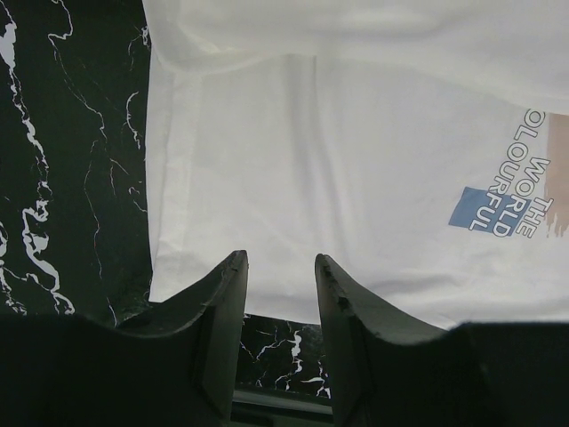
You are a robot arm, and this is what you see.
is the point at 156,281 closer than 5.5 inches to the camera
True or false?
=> False.
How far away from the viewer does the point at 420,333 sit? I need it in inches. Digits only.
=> 2.6
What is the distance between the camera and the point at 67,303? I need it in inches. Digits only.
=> 13.0
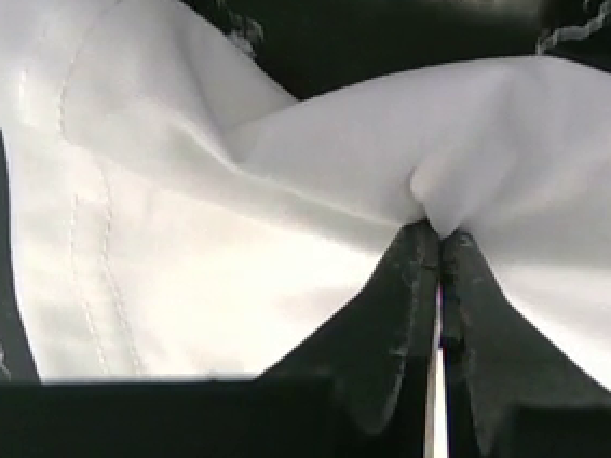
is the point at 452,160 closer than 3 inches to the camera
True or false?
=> False.
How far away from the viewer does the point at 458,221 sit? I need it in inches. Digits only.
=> 5.3
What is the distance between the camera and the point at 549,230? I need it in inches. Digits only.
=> 5.1
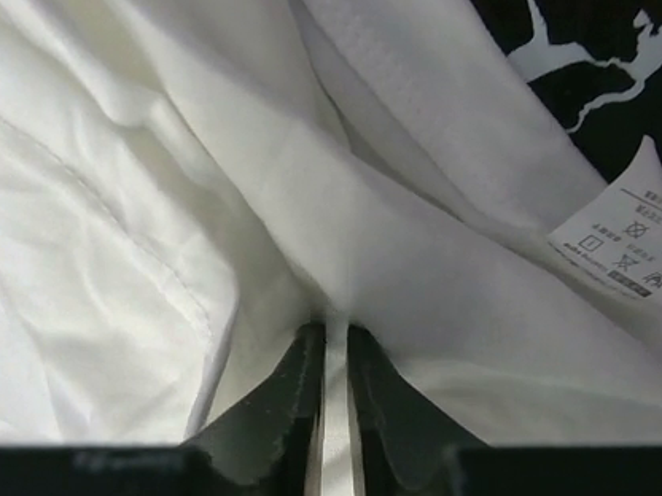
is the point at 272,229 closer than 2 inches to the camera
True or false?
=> False.
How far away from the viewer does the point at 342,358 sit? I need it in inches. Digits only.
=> 4.6
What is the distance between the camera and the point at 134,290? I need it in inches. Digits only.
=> 5.7
